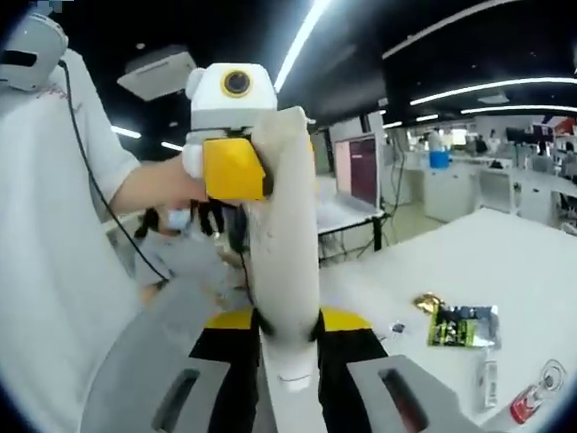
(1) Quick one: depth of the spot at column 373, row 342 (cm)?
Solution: 6.9 centimetres
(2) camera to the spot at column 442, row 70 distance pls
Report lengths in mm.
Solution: 2549 millimetres
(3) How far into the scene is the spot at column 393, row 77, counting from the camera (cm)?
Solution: 334.2 centimetres
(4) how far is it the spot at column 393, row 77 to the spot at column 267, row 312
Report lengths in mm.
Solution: 4922 millimetres
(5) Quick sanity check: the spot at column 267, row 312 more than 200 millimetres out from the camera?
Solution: no
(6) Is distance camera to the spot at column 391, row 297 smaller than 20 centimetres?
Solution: no
